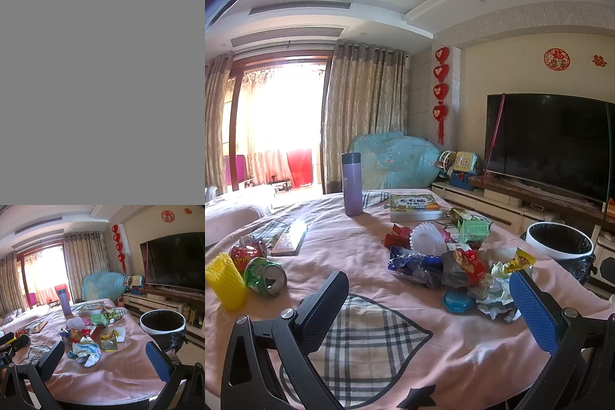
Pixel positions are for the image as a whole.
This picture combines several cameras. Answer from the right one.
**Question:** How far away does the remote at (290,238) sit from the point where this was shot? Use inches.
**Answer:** 18.1 inches

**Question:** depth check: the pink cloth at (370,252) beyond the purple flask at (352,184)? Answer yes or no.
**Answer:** no

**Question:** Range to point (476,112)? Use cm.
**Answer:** 174.5 centimeters

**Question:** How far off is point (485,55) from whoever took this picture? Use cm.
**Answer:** 146.4 centimeters

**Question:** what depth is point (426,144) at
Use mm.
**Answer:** 2081 millimeters

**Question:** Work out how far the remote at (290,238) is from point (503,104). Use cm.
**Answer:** 168.1 centimeters

